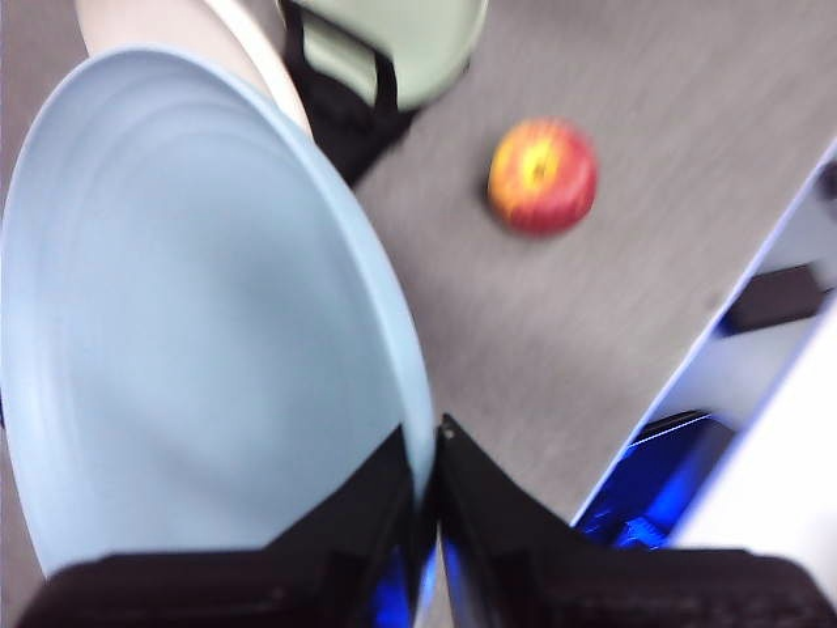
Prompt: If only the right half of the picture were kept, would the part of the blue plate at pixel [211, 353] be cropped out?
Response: yes

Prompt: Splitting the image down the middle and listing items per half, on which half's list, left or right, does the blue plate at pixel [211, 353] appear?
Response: left

